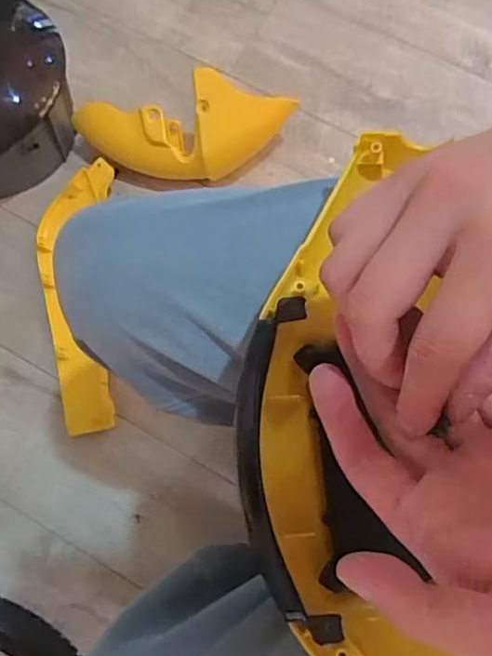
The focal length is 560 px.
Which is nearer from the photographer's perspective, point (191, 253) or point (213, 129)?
point (191, 253)

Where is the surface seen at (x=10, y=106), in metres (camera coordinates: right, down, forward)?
(-0.351, -0.323, 0.870)

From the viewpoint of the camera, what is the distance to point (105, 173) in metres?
0.921

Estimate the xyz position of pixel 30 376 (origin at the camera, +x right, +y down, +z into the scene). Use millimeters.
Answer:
(-334, 77, 851)

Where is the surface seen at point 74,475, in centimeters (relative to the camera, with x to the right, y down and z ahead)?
(-25.8, 22.2, 81.2)

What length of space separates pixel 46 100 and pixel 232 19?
0.368m

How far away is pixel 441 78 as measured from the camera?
3.403 feet

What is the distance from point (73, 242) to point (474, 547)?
1.034 feet

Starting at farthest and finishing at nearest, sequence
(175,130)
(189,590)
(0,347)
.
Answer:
(175,130)
(0,347)
(189,590)

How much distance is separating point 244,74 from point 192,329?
777mm

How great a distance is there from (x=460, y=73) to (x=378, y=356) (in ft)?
3.208

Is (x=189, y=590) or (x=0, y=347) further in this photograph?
(x=0, y=347)

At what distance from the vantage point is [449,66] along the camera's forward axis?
104.6cm

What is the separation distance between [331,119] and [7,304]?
24.11 inches

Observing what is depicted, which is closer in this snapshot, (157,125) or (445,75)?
(157,125)

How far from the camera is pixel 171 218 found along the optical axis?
0.384m

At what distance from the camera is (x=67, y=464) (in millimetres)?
817

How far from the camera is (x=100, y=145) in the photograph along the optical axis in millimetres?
901

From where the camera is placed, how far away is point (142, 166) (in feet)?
3.000

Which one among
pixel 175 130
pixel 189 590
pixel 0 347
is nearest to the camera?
pixel 189 590

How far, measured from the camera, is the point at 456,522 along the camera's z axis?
204 millimetres

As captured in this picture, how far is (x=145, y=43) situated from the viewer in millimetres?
1042

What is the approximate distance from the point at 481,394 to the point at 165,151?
744mm
